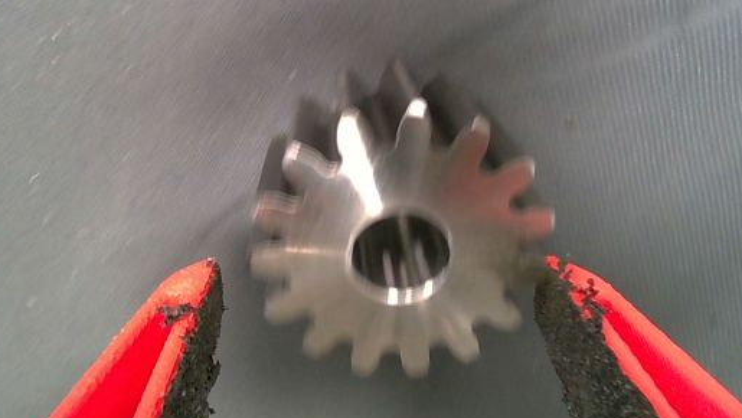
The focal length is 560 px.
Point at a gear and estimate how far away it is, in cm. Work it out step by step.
Pixel: (417, 216)
Opposite edges: (351, 366), (431, 139)
Size in the image = √((431 - 351)² + (366 - 139)²) = 241 px
Real size ≈ 3.9 cm
Distance from the camera = focal length × real size / size in the image = 560 × 3.9 / 241 = 9.1 cm
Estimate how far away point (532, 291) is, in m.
0.089
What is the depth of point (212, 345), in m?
0.084
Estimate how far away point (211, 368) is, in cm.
8.5
